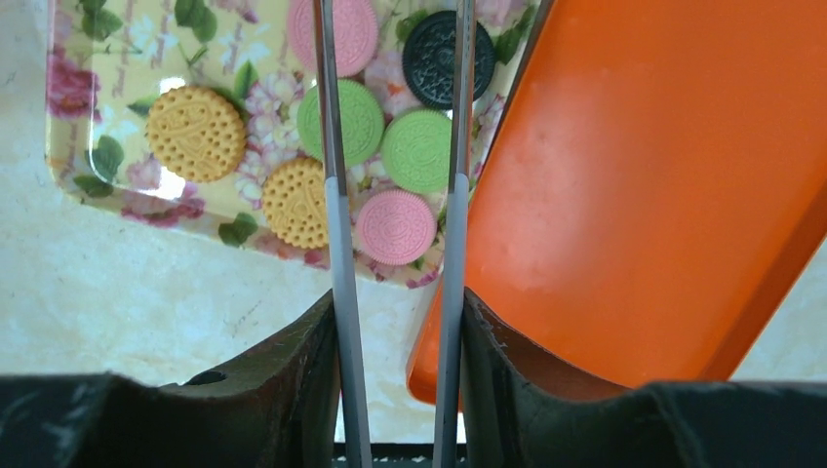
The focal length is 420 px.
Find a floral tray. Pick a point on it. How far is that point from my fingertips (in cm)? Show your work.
Where the fingertips would meet: pixel (402, 295), depth: about 14.9 cm
Floral tray: pixel (125, 56), depth: about 20.8 cm
Forward = object depth - fingertip depth = 20.8 - 14.9 = 5.9 cm
Right of the fingertips: about -14.0 cm
Down from the fingertips: about -11.1 cm
Straight-line distance = sqrt(forward^2 + right^2 + down^2) = sqrt(5.9^2 + (-14.0)^2 + (-11.1)^2) = 18.8 cm
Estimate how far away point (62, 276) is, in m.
0.246
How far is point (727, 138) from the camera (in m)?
0.238
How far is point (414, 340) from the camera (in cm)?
27.1
